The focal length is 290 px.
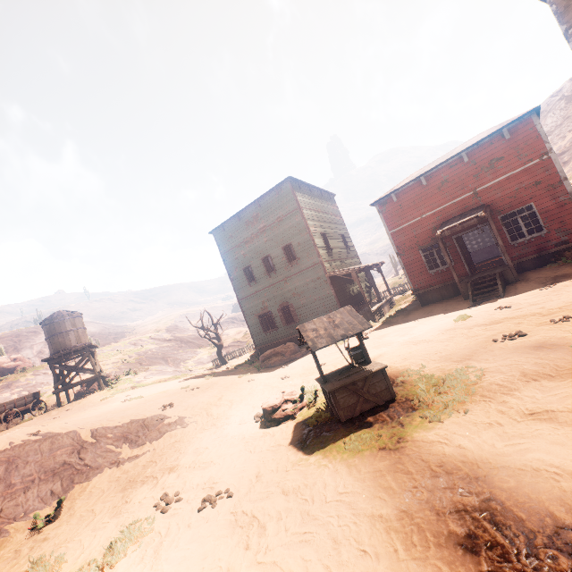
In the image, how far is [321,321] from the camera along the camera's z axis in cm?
719

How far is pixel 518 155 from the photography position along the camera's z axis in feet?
43.9

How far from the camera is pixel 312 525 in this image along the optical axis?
3.90m

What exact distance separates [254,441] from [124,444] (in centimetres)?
569

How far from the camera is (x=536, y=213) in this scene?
43.7ft

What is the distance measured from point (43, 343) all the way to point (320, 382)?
70767 millimetres

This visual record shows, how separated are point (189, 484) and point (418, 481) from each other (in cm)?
501

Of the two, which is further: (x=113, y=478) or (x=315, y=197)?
(x=315, y=197)

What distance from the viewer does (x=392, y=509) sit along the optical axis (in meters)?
3.65

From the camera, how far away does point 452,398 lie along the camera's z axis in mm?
5359

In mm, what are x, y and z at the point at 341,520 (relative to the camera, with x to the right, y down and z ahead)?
(738, 3099, 3777)

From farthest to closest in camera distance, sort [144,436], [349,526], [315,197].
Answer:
[315,197]
[144,436]
[349,526]

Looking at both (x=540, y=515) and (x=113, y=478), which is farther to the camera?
(x=113, y=478)

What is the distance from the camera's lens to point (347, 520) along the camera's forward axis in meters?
3.73

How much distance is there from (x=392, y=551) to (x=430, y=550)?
0.39 m

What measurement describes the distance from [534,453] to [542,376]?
2.11 meters

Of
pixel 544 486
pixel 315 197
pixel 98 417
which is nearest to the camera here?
pixel 544 486

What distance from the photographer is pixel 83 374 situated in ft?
102

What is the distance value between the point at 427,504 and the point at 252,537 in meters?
2.47

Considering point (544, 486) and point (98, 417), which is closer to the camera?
point (544, 486)

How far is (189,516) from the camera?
524 centimetres

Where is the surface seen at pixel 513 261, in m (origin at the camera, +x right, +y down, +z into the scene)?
(11.24, -1.21, 14.13)

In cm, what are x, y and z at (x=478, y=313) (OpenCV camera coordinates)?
(732, 104, 1088)
